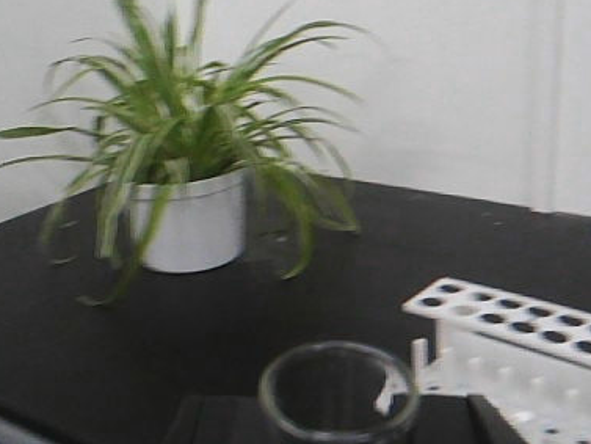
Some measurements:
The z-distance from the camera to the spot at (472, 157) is 120.0 cm.
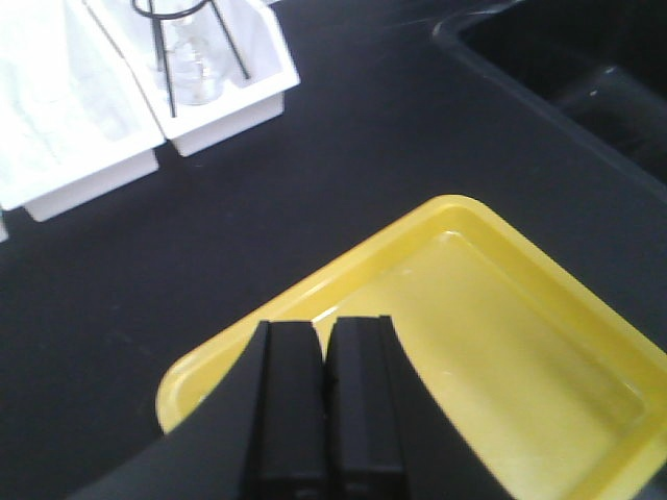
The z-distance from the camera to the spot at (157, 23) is 51.3 cm.
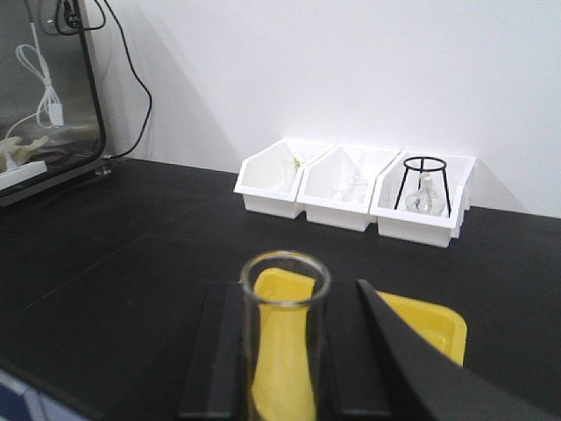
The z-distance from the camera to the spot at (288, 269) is 10.6 cm.
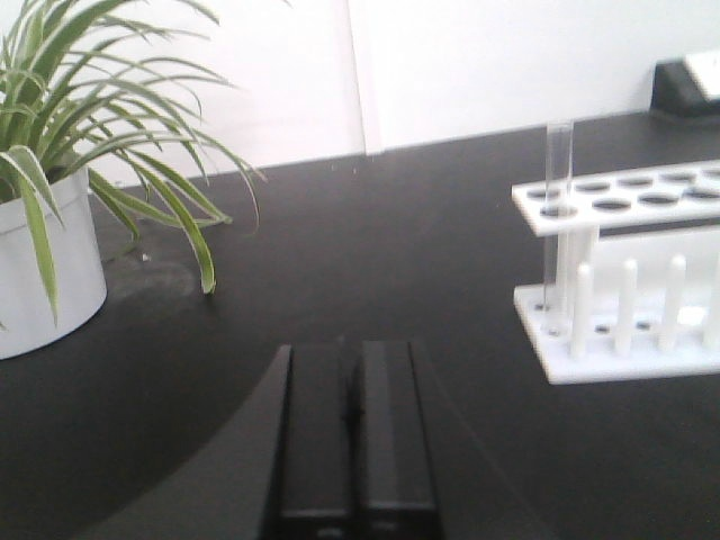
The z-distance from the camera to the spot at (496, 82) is 83.6 cm.
